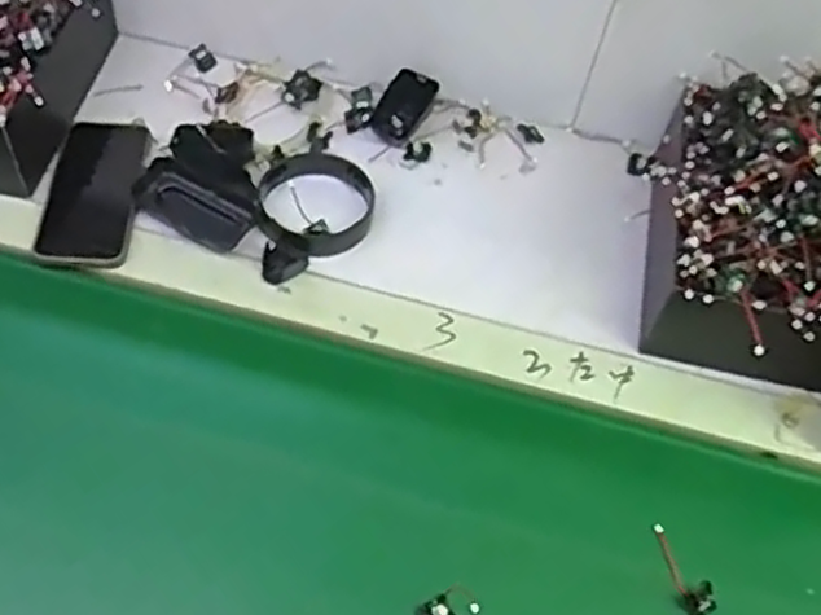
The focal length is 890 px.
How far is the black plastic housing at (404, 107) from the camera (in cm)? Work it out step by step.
Edges: (424, 75), (384, 141)
True size ≈ 7.2 cm
Apparent size = √((424 - 384)² + (141 - 75)²) = 77 px
Distance from the camera = focal length × true size / apparent size = 890 × 7.2 / 77 = 83.2 cm
